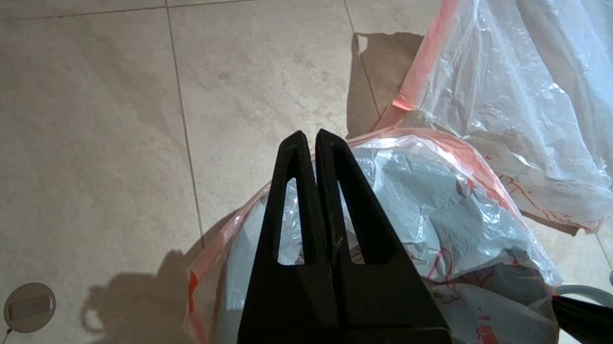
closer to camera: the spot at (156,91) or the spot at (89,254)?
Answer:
The spot at (89,254)
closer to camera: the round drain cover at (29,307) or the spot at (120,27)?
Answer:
The round drain cover at (29,307)
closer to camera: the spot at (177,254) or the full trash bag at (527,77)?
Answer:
The full trash bag at (527,77)
